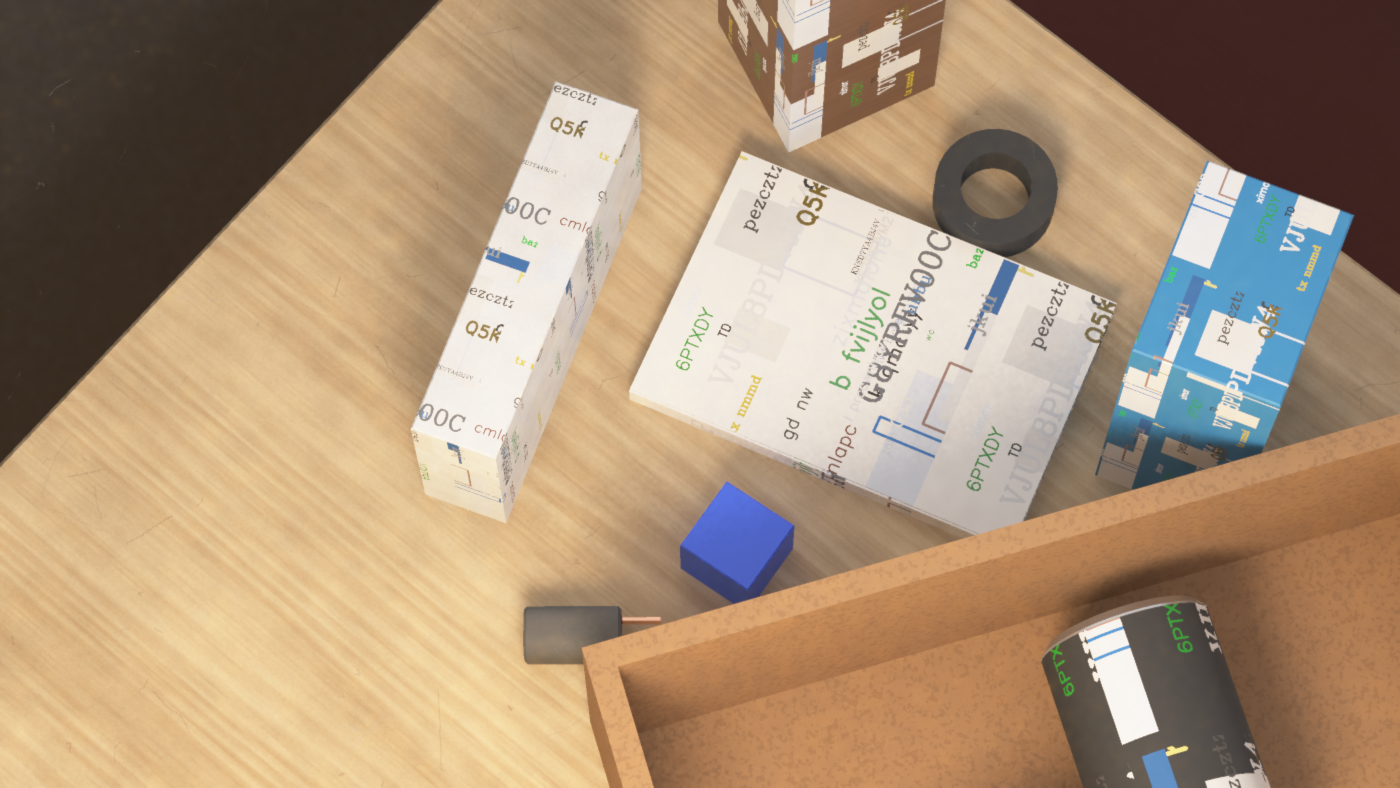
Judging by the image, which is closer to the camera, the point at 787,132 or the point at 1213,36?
the point at 787,132

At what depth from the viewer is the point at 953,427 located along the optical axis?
1.76m

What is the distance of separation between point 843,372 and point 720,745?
176mm

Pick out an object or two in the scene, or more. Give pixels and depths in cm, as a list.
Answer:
- box (1222, 329): 161.6 cm

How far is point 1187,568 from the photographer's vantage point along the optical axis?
5.709ft

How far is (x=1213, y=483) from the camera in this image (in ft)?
5.39

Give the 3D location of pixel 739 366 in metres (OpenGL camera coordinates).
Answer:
(0.017, 0.012, -1.773)

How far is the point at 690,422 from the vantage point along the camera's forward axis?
177.4cm

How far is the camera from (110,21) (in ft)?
6.19

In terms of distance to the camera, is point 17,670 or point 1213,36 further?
point 1213,36

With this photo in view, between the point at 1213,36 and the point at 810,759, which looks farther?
the point at 1213,36

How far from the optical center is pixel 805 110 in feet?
5.84

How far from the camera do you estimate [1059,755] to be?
5.659 feet

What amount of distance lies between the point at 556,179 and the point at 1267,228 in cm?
30.5

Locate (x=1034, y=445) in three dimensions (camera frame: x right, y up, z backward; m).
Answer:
(0.147, -0.023, -1.761)

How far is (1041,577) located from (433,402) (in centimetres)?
26.5

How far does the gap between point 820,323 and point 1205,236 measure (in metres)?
0.22

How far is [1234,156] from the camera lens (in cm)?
265.5
